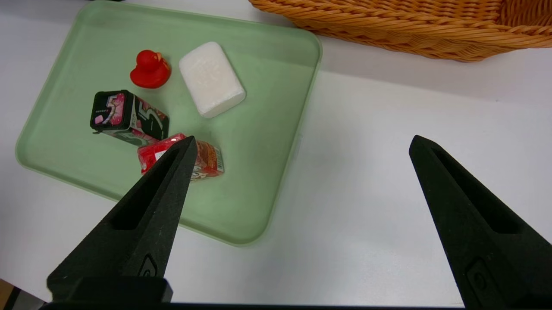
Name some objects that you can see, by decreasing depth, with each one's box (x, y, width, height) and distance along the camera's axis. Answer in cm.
1. red rubber duck: [130, 50, 41, 39], 35.5 cm
2. green tray: [16, 0, 306, 245], 35.2 cm
3. white soap bar: [179, 42, 67, 76], 33.2 cm
4. red snack box: [137, 133, 87, 48], 28.9 cm
5. brown wicker basket: [249, 0, 303, 62], 23.1 cm

